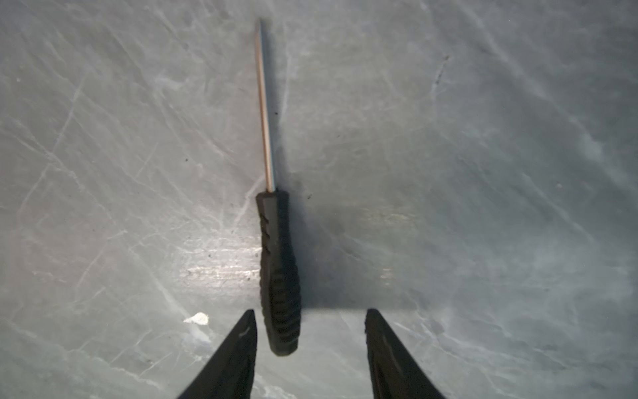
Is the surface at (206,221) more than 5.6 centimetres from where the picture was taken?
Yep
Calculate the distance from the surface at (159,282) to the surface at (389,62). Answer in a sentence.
The 3D distance between the surface at (159,282) and the surface at (389,62) comes to 15.9 centimetres.
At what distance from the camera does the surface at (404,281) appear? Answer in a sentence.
Along the camera's viewing axis, the surface at (404,281) is 12.0 centimetres out.
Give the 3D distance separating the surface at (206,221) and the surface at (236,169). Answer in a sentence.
The real-world distance between the surface at (206,221) and the surface at (236,169) is approximately 3.1 centimetres.
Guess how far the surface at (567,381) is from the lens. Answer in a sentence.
The depth of the surface at (567,381) is 12.7 centimetres.
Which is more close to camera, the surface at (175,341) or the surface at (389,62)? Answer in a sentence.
Between the surface at (175,341) and the surface at (389,62), the lens is nearest to the surface at (389,62).
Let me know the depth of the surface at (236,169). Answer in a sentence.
Looking through the camera, the surface at (236,169) is about 11.3 centimetres away.
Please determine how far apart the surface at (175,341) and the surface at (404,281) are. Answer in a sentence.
The Euclidean distance from the surface at (175,341) to the surface at (404,281) measures 13.2 centimetres.
